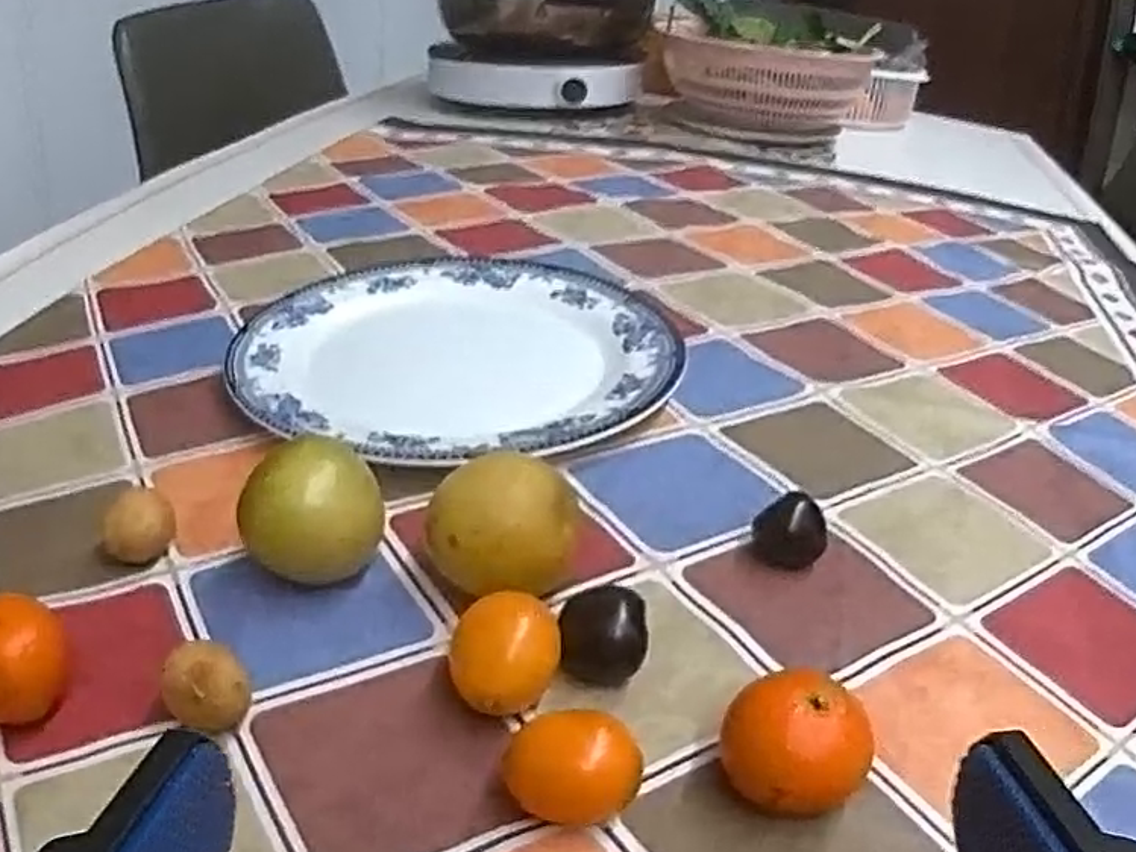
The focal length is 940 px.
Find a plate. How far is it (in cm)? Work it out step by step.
Position in the image: (440, 363)
Endpoints: (228, 385), (678, 335)
Size in pixels = sqrt((678 - 228)^2 + (385 - 335)^2) = 453 px
Actual size ≈ 21.5 cm
Depth = focal length * actual size / size in pixels = 940 * 21.5 / 453 = 44.6 cm
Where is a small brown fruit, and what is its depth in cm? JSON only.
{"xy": [203, 684], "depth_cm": 23.6}
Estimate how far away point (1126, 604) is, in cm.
31.8
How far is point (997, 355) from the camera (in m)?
0.505
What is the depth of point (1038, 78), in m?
2.183
